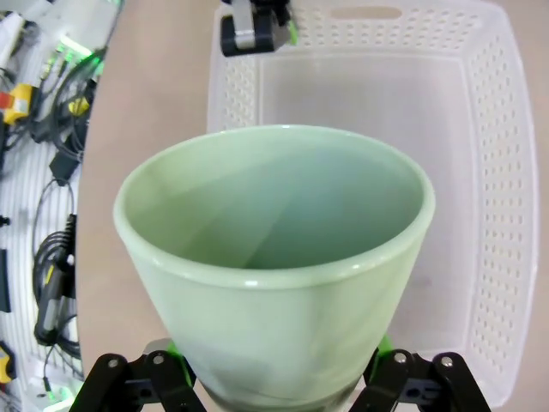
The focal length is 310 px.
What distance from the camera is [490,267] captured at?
203 millimetres

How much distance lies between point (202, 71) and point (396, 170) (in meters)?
0.26

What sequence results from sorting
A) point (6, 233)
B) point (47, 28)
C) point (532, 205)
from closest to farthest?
point (532, 205), point (47, 28), point (6, 233)

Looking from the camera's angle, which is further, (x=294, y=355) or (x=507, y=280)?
(x=507, y=280)

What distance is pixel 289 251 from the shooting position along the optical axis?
0.437ft

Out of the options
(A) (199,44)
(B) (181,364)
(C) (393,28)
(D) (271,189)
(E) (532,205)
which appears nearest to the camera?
(B) (181,364)

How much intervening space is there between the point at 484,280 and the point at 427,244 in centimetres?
6.0

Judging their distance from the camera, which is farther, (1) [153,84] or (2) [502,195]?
(1) [153,84]

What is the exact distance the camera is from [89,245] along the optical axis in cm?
29.5

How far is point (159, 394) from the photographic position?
7.6 centimetres

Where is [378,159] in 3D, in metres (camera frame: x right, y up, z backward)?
(0.033, 0.019, -0.096)

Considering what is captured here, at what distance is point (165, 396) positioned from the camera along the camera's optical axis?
0.246ft

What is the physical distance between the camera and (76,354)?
46.0 centimetres

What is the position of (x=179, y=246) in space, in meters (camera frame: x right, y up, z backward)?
(-0.035, -0.011, -0.110)

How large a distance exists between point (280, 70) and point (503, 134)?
19.7cm

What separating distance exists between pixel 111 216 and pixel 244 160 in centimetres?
23.9

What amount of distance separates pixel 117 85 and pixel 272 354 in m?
0.35

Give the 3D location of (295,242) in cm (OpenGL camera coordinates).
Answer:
(0.8, -1.0, -13.0)

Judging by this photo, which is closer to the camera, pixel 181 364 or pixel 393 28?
pixel 181 364

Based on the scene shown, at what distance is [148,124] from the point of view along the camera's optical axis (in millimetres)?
289

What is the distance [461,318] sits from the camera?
22.2 centimetres

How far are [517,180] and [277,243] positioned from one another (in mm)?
167

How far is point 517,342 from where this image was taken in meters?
0.15
